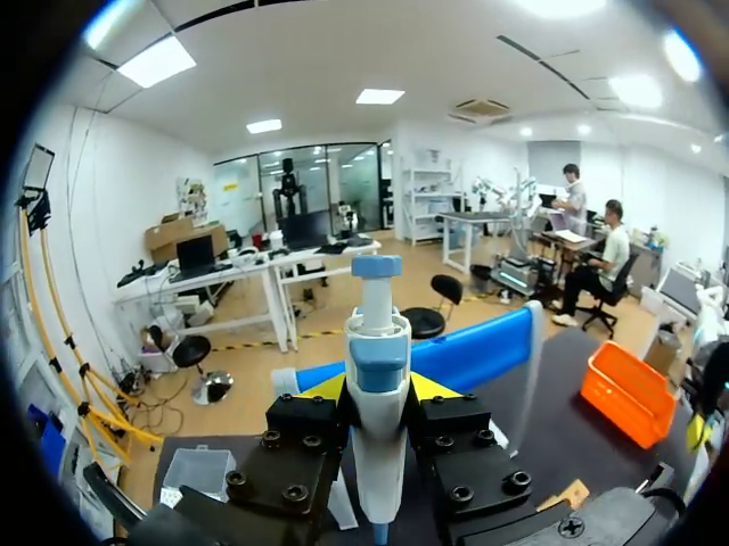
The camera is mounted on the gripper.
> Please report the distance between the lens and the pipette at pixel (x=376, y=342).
Roughly 0.08 m from the viewpoint.
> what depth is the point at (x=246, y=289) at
Looks like 3.06 m.
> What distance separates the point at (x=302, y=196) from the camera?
That's 2.76 m.
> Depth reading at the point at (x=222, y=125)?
2.74 m, roughly.
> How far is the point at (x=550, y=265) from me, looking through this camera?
That's 2.19 m.
